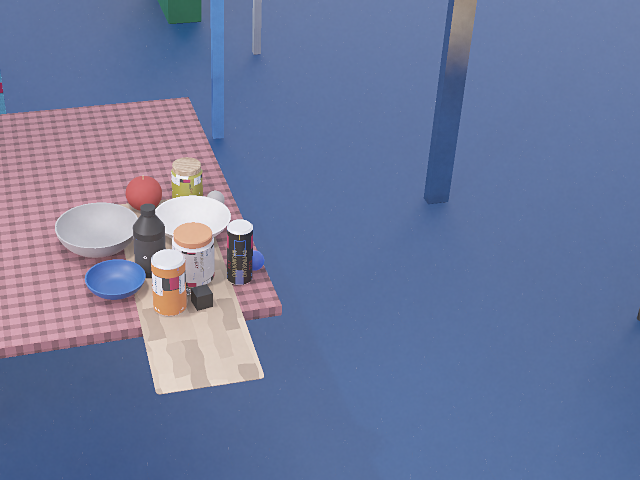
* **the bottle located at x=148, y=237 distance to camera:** 2.1 meters.
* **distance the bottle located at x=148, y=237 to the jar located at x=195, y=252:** 0.1 meters.
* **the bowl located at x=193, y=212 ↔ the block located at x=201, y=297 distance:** 0.3 meters.
